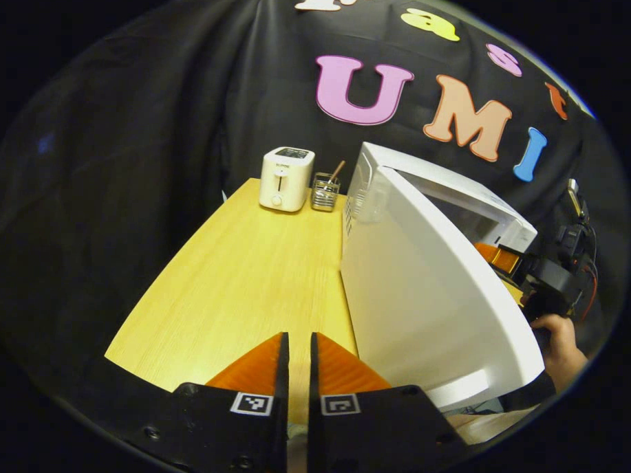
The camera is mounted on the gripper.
**the depth at the surface at (455, 113)?**
51 cm

**depth of the surface at (451, 295)**
14 cm

**Does the surface at (255, 232) fall at a range of less than 110 cm from the camera? (Y/N)**
Y

**Find the distance between the surface at (232, 326) and the camera.**
28 cm

**What's the depth to the surface at (274, 155)?**
53 cm

**What depth would a depth sensor at the camera report for the surface at (175, 128)?**
42 cm

**What's the as-the-crow-flies distance from the surface at (274, 155) to the surface at (455, 113)?**
62 cm

**Please compute the straight-line distance between the surface at (232, 326) and the surface at (251, 381).**
24 cm

